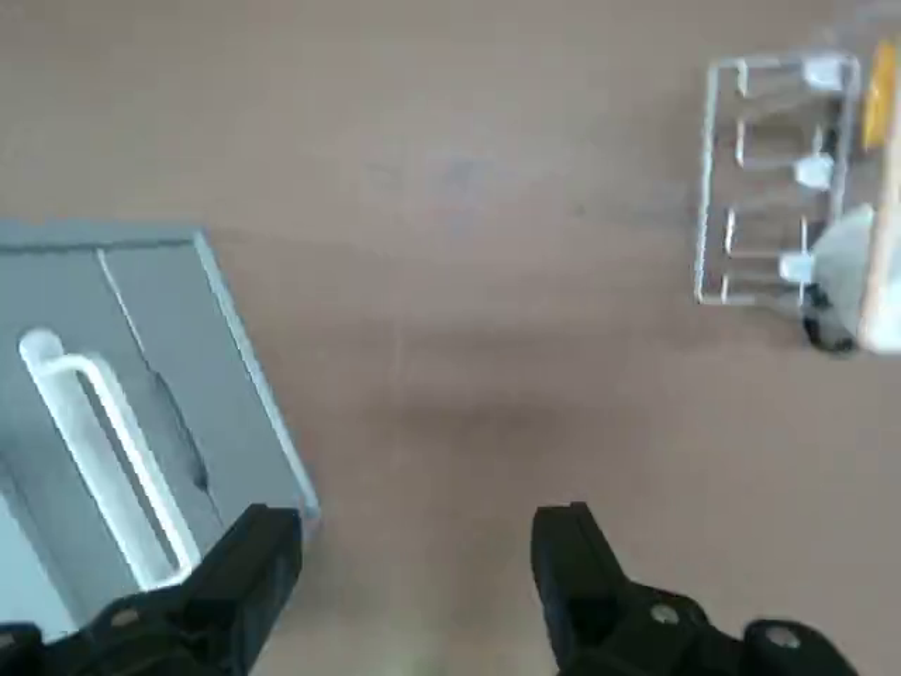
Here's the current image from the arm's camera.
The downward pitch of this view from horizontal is 78°.
